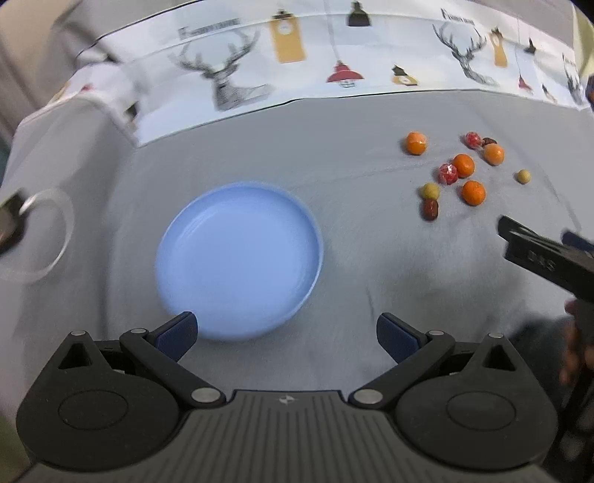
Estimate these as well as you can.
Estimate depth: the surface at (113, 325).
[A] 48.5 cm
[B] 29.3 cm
B
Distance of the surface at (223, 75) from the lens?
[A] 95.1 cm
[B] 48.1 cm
B
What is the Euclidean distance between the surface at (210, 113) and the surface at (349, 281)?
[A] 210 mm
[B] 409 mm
B
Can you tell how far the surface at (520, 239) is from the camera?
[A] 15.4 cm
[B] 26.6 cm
A
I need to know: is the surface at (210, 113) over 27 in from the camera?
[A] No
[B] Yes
A
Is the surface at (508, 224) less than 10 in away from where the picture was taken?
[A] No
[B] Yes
B
